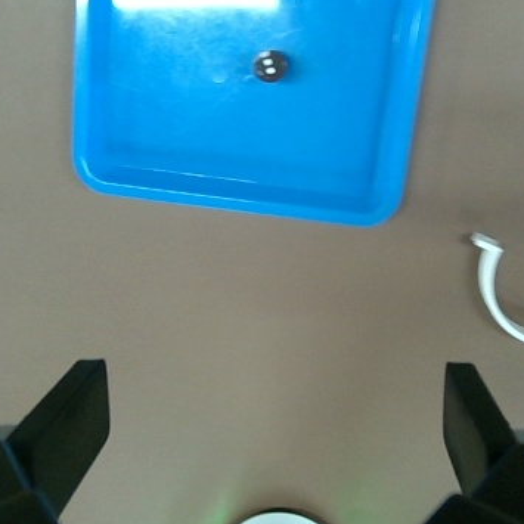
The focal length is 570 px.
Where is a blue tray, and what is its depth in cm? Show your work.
Location: (183, 120)
Edge pixels: (76, 52), (418, 93)
Apparent size = √((418 - 76)² + (93 - 52)²) = 344 px
Real size ≈ 33.2 cm
Distance = focal length × real size / apparent size = 570 × 33.2 / 344 = 55.0 cm
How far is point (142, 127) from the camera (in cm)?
59.0
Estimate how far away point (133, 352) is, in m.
0.65
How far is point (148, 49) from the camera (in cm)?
57.1
